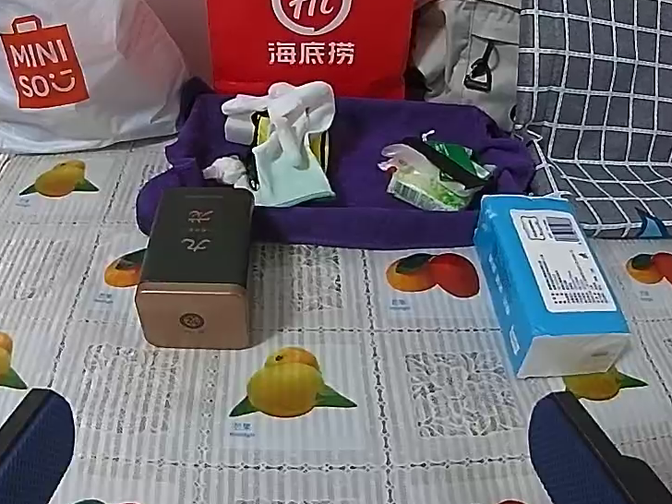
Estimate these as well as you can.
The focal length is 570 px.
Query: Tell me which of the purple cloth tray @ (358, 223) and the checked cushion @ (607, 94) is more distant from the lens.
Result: checked cushion
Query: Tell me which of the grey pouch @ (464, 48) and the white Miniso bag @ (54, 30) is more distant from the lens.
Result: grey pouch
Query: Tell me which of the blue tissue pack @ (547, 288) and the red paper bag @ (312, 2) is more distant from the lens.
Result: red paper bag
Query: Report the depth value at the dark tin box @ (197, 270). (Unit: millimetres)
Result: 400
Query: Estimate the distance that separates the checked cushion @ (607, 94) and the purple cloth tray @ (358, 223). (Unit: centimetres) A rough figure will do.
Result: 36
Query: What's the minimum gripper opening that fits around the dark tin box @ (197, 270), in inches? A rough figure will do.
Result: 3
